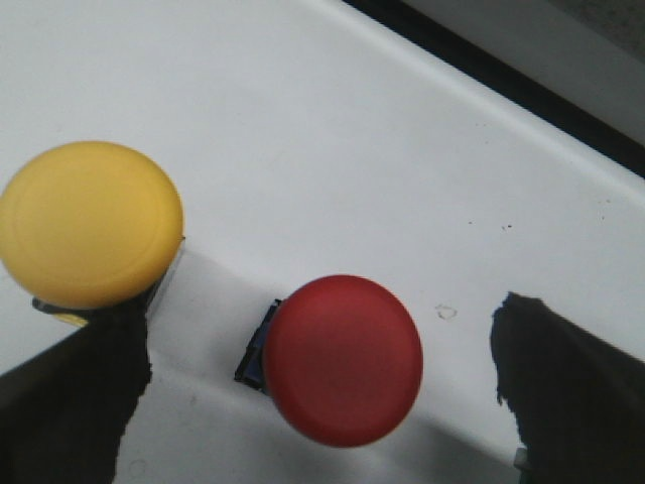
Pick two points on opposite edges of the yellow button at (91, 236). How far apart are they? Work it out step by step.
Physical size ≈ 3.8 cm
Endpoints: (91, 141), (91, 308)
Size in the image = 308 − 141 = 167 px
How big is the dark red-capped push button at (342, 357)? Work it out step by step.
Physical size ≈ 3.8 cm
Endpoints: (342, 275), (342, 446)
Size in the image = 446 − 275 = 171 px
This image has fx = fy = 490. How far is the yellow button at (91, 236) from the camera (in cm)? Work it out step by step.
Distance = focal length × physical size ÷ size in the image = 490 × 3.8 ÷ 167 = 11.1 cm
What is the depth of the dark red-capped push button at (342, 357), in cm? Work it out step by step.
Distance = focal length × physical size ÷ size in the image = 490 × 3.8 ÷ 171 = 10.9 cm
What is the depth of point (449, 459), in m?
0.19
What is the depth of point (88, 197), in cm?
11.1
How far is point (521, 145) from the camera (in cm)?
24.6
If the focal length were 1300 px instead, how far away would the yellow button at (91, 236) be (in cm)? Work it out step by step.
Distance = focal length × physical size ÷ size in the image = 1300 × 3.8 ÷ 167 = 29.6 cm
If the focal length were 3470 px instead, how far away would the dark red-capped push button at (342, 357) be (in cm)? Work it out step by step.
Distance = focal length × physical size ÷ size in the image = 3470 × 3.8 ÷ 171 = 77.1 cm
